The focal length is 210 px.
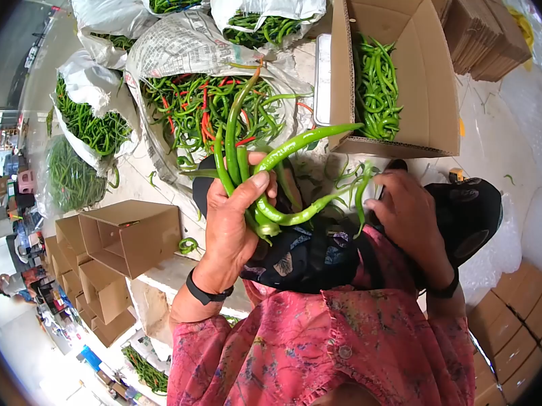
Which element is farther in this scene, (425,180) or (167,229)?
(167,229)

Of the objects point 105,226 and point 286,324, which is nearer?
point 286,324

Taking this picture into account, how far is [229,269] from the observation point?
0.247 m

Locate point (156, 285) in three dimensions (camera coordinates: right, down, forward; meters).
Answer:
(-0.427, 0.313, 0.654)

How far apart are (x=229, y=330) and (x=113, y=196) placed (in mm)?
1117

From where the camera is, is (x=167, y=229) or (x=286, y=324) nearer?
(x=286, y=324)

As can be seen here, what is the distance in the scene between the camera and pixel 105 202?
1.022m

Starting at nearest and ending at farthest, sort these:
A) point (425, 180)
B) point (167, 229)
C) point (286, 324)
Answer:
point (286, 324)
point (425, 180)
point (167, 229)

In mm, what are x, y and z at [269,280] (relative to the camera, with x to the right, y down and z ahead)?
(-3, 148, 380)

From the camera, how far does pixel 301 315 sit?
0.239 m

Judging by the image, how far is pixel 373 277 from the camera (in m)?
0.319

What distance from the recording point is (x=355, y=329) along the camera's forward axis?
0.200m

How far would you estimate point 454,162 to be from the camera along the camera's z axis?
54.0 centimetres

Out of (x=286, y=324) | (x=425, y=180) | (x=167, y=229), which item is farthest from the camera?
(x=167, y=229)

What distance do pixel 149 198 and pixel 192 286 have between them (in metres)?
0.777

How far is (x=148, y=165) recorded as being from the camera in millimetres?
825

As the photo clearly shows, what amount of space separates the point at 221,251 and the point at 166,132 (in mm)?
763

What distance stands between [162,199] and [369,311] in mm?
891

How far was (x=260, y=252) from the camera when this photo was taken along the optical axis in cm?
36.4

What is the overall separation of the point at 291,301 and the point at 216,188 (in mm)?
191

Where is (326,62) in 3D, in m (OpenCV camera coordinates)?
(0.169, -0.430, 0.516)

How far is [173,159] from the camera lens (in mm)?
774

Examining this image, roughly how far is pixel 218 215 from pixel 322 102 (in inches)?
19.62
